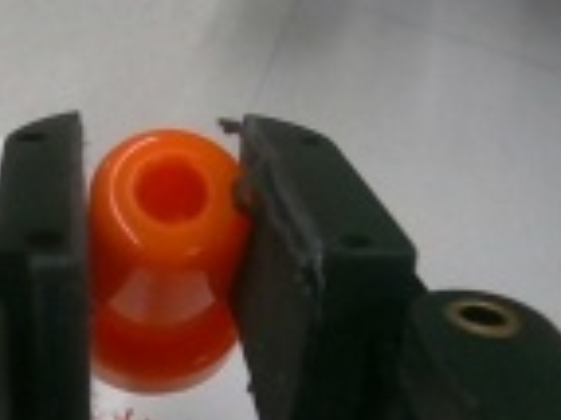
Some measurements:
depth of point (229,374) (meters) ... 0.158
real distance point (229,374) to point (480,41) (meters) ... 0.130
point (56,268) observed depth (meters) ... 0.074
sensor-to-point (406,182) distance (meters) ... 0.203
deeper of point (37,308) and point (480,41) ... point (480,41)
point (555,304) distance to camera (meters) ... 0.189
point (488,166) z-depth (meters) ... 0.213
